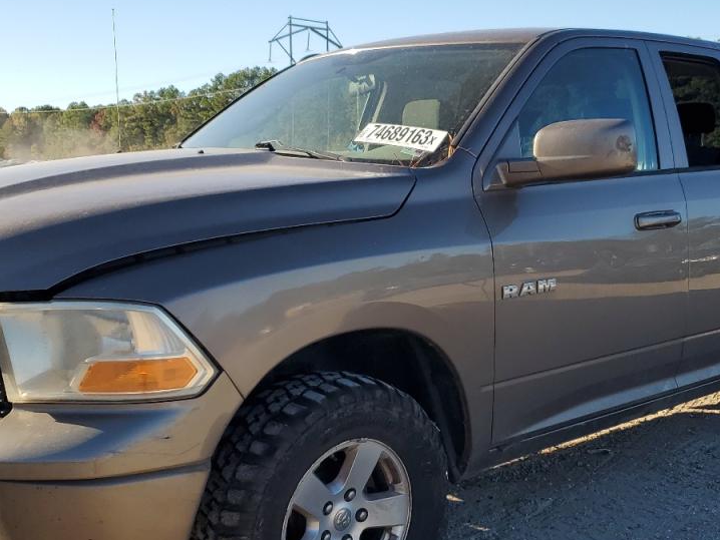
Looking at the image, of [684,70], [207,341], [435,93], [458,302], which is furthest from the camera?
[684,70]

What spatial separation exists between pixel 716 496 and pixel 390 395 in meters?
2.08

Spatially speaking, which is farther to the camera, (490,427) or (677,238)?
(677,238)

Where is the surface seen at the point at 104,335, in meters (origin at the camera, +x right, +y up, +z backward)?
(-0.63, -0.16, -2.31)

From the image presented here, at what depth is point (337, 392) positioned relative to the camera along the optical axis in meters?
2.66

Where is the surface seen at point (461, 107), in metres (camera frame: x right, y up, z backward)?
(0.37, 0.59, -3.38)

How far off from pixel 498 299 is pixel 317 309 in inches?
29.6

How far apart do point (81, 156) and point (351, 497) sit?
1.87 metres

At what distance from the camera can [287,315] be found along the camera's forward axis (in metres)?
2.56

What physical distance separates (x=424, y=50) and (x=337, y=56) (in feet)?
1.70

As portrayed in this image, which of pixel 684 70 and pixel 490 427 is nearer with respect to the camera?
pixel 490 427

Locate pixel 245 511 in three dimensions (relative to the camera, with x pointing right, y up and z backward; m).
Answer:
(-0.31, -0.65, -2.47)

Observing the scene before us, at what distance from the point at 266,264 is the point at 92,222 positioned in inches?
18.2

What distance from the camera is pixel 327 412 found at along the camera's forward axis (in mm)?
2603

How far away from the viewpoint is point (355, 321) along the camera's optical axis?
2.73m

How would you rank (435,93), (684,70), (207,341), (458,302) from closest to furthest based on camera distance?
1. (207,341)
2. (458,302)
3. (435,93)
4. (684,70)

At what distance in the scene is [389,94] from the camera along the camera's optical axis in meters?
3.69

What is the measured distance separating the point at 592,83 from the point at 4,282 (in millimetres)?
2441

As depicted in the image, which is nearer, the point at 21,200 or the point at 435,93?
the point at 21,200

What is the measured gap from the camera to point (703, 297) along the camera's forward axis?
3.93 m

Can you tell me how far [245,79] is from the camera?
5196 cm

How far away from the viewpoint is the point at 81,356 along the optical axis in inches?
90.5

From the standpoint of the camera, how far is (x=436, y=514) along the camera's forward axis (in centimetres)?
293
